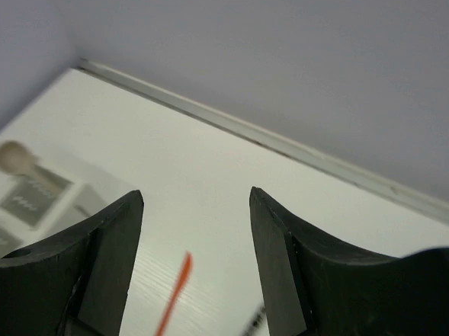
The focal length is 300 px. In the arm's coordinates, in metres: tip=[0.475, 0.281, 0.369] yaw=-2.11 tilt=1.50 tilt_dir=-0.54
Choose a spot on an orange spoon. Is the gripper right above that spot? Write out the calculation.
Orange spoon: pixel (187, 264)
Spot straight below the gripper: (222, 309)
Error right in the image ≈ -0.052 m
Error up in the image ≈ 0.063 m
Image right, in the arm's axes = (cos(yaw), sin(yaw)) = (cos(-2.11), sin(-2.11)) = (-0.513, -0.858)
Image up, in the arm's axes = (-sin(yaw), cos(yaw)) = (0.858, -0.513)
Move = error right × image right + error up × image up = -0.052 × (-0.513, -0.858) + 0.063 × (0.858, -0.513) = (0.081, 0.012) m
New position = tip + move = (0.475, 0.281) + (0.081, 0.012) = (0.556, 0.293) m
Distance to move = √(0.081² + 0.012²) = 0.082 m
Lined up (within 0.02 m)? 0.082 ≥ 0.02, so no
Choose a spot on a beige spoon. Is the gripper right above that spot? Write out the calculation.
Beige spoon: pixel (12, 158)
Spot straight below the gripper: (222, 309)
Error right in the image ≈ -0.274 m
Error up in the image ≈ 0.165 m
Image right, in the arm's axes = (cos(yaw), sin(yaw)) = (cos(-2.11), sin(-2.11)) = (-0.513, -0.858)
Image up, in the arm's axes = (-sin(yaw), cos(yaw)) = (0.858, -0.513)
Move = error right × image right + error up × image up = -0.274 × (-0.513, -0.858) + 0.165 × (0.858, -0.513) = (0.282, 0.150) m
New position = tip + move = (0.475, 0.281) + (0.282, 0.150) = (0.757, 0.431) m
Distance to move = √(0.282² + 0.150²) = 0.319 m
Lined up (within 0.02 m)? 0.319 ≥ 0.02, so no
